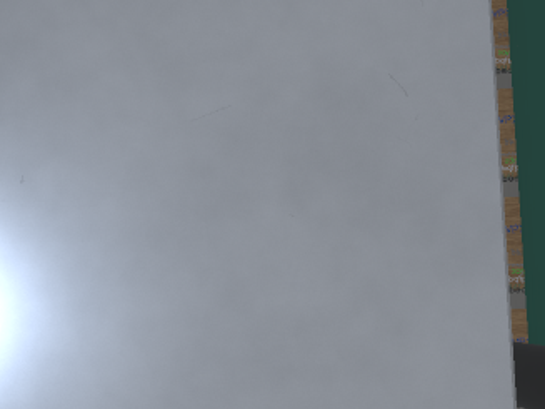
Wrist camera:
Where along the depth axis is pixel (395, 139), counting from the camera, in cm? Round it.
Around 30 cm.

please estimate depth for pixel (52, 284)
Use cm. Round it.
Around 29 cm.

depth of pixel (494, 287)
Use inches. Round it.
Around 11 in.

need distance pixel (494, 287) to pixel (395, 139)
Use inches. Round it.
Around 3 in.

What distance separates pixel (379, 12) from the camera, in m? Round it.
Around 0.31 m.

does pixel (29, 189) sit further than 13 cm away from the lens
Yes.

